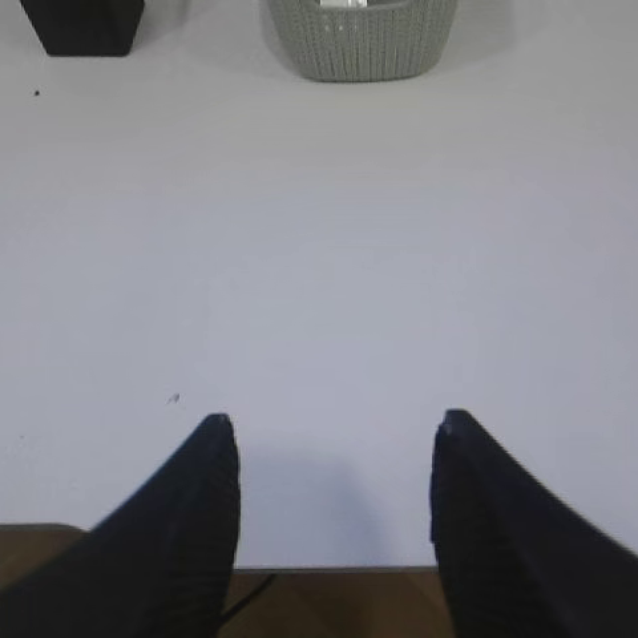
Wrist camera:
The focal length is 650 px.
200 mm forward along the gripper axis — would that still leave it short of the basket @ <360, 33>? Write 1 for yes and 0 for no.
1
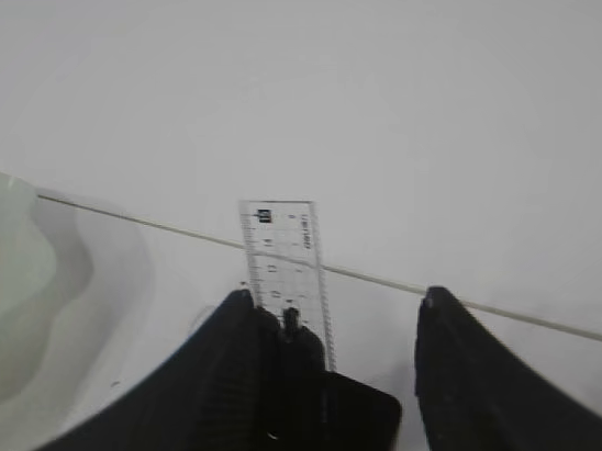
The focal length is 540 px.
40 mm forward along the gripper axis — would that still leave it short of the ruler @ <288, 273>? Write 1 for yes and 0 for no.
1
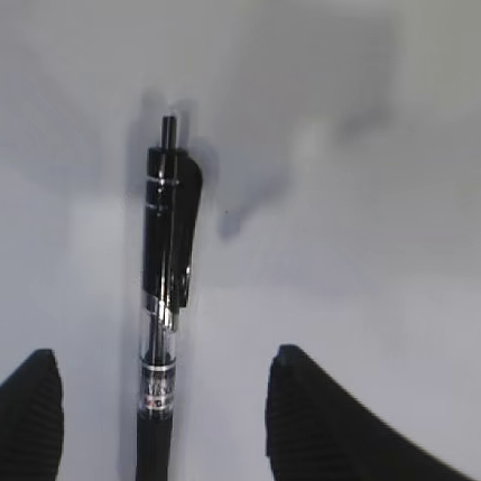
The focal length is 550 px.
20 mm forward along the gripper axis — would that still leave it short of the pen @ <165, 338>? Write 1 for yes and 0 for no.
1
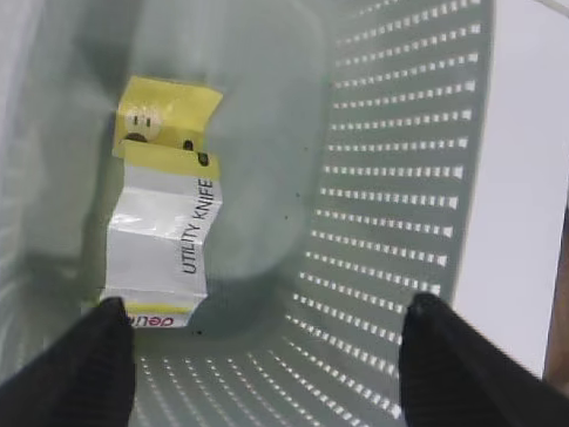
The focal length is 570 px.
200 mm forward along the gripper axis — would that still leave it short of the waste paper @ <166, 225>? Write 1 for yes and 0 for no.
0
